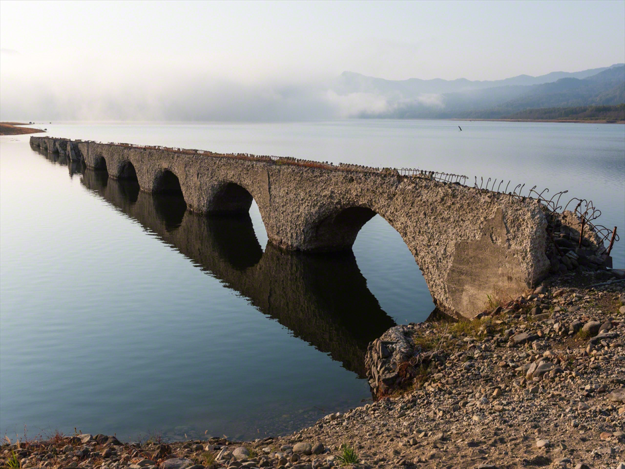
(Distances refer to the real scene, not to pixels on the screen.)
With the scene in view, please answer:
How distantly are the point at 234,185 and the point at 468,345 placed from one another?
2603 centimetres

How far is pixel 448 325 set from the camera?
14.9m

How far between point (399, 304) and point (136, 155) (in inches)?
1485

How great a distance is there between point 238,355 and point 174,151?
1168 inches

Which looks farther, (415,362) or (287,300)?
(287,300)

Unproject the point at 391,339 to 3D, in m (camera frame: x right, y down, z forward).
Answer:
(2.21, 2.95, 13.91)

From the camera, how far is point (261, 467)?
8.16 metres

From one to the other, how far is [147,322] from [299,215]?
9855 mm

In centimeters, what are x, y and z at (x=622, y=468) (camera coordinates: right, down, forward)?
(412, 311, 659)

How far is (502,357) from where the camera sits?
11.8 meters

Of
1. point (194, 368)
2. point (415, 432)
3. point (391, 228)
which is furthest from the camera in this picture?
point (391, 228)

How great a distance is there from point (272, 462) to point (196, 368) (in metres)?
6.97

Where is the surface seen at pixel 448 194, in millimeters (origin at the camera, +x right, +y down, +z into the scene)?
(4570, -1337, 16672)

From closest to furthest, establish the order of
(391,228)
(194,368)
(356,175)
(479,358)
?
1. (479,358)
2. (194,368)
3. (356,175)
4. (391,228)

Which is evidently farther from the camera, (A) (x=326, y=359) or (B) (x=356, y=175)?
(B) (x=356, y=175)

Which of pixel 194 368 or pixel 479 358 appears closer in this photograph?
pixel 479 358

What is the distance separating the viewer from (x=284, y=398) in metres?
13.1

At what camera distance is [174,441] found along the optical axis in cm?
1121

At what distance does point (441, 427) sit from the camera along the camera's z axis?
924 centimetres

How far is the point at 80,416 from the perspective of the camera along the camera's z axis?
40.9 feet

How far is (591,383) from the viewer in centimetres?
970

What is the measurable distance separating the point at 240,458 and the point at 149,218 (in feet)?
104

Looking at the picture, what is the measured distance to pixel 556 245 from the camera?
1525 centimetres
